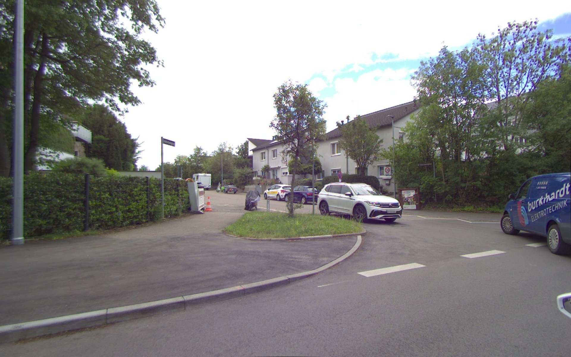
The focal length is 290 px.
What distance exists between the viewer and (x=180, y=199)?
13.0 m

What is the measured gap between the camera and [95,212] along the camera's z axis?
776 centimetres

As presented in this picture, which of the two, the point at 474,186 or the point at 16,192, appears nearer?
the point at 16,192

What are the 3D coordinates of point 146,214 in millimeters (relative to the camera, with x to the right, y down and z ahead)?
(-4865, 1113, 10112)

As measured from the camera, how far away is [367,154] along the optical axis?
78.7 feet

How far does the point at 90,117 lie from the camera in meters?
33.0

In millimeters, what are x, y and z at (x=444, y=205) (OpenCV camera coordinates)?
(9897, 1516, 18511)

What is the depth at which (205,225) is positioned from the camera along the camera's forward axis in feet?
30.9

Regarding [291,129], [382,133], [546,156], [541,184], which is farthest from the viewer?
[382,133]

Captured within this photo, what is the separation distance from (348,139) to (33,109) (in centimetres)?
1919

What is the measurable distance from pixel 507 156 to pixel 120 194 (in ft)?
66.5

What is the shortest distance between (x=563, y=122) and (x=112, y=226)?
21949mm

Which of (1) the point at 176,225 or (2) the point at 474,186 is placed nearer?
(1) the point at 176,225

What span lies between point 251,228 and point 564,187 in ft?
25.2

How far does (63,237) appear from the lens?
684cm

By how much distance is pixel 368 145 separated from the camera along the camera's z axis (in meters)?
23.0

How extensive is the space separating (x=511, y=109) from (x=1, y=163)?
26.0m

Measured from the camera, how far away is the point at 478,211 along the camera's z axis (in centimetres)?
1705

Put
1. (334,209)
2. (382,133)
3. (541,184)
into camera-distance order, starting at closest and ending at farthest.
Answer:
1. (541,184)
2. (334,209)
3. (382,133)

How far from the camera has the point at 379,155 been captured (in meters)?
22.1

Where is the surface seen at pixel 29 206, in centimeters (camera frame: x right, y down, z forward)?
(-578, 55, 657)

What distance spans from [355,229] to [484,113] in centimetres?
1362

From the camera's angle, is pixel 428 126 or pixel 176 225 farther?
pixel 428 126
